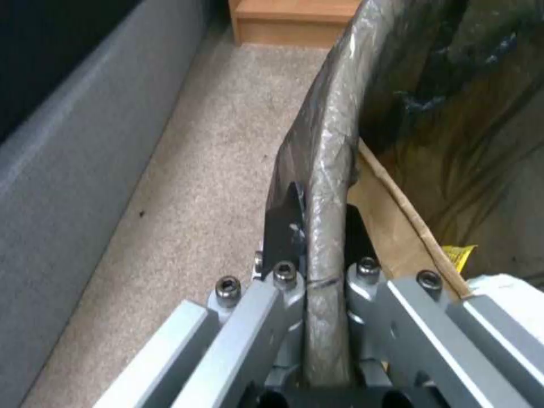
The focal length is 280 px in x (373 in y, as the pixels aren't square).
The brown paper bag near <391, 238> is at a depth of 16.1 cm.
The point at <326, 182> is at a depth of 9.5 cm.
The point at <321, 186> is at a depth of 9.5 cm.
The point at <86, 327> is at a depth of 39.4 cm.
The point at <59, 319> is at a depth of 38.0 cm.
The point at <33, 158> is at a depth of 30.8 cm.
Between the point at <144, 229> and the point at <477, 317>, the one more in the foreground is the point at <477, 317>.
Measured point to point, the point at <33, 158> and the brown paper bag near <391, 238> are 37.9 cm apart.
